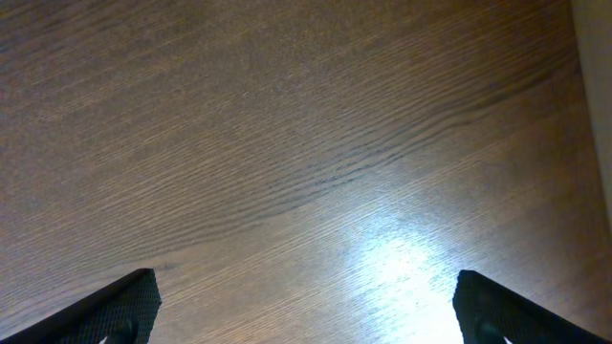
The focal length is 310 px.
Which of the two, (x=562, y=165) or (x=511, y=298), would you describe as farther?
(x=562, y=165)

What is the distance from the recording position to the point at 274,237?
252mm

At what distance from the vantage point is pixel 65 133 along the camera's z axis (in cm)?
21.3

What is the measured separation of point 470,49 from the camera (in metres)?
0.240

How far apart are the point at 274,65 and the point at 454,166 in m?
0.169

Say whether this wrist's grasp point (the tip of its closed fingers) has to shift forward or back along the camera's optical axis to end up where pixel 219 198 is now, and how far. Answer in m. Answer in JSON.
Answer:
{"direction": "forward", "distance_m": 0.144}

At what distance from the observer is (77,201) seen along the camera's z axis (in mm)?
224

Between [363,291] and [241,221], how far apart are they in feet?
0.417

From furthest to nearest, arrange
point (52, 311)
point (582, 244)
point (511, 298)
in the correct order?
point (582, 244)
point (52, 311)
point (511, 298)

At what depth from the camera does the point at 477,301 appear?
82mm

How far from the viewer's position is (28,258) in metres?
0.229

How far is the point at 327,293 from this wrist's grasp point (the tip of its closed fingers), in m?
0.192

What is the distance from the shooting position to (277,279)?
261 mm

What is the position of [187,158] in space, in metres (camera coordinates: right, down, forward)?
(-0.085, -0.009, 0.228)

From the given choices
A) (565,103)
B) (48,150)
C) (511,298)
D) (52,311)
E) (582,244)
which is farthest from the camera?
(582,244)

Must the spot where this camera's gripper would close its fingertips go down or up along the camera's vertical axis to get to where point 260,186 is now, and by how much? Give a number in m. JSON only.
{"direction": "up", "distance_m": 0.022}

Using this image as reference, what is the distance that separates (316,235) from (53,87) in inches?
8.50

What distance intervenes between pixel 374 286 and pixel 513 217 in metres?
0.142

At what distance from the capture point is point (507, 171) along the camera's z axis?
26.9cm

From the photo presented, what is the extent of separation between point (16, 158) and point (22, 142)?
0.012 m

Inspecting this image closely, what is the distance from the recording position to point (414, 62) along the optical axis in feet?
0.774

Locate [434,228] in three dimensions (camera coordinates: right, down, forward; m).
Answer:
(0.115, 0.051, 0.271)

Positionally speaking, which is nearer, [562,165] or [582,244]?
[562,165]

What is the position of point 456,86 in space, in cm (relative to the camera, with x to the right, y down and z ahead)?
(12.2, -6.7, 24.5)

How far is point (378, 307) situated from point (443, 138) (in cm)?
16.1

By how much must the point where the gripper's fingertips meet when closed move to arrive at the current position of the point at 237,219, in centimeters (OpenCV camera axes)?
(-5.1, 0.3, 15.0)

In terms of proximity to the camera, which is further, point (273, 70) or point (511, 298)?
point (273, 70)
